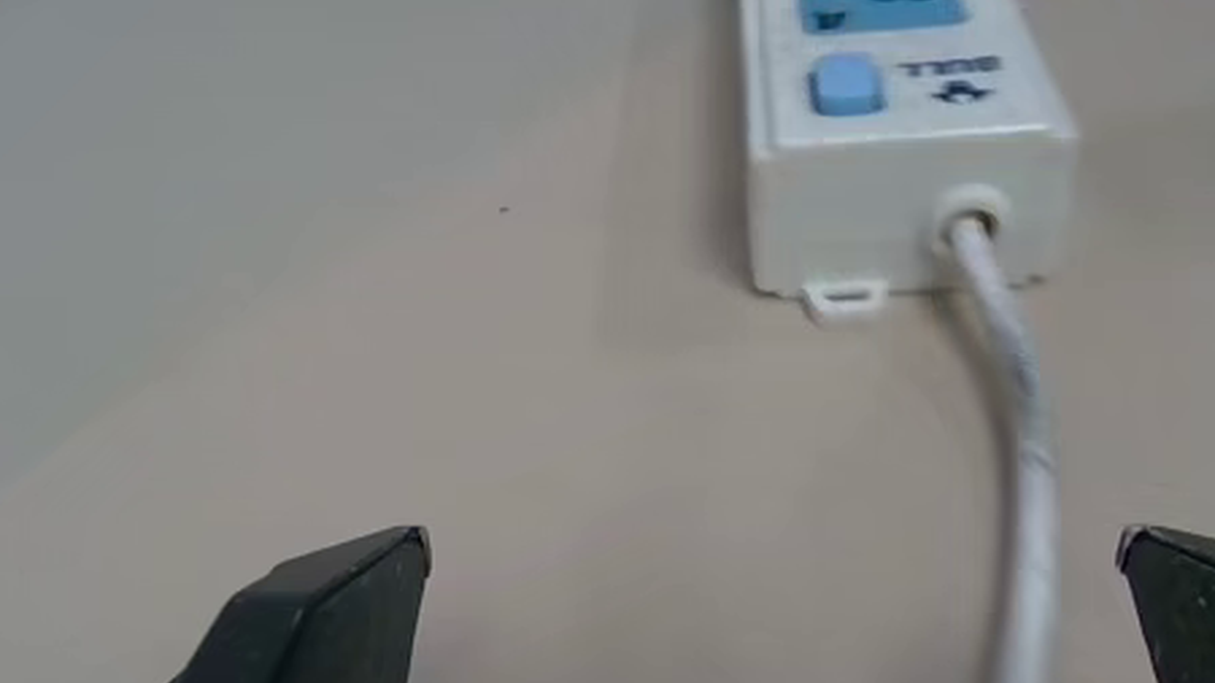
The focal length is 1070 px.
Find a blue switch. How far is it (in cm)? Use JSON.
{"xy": [841, 93], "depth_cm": 18.2}
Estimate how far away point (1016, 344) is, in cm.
17.7
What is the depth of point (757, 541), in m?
0.163
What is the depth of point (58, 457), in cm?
19.6
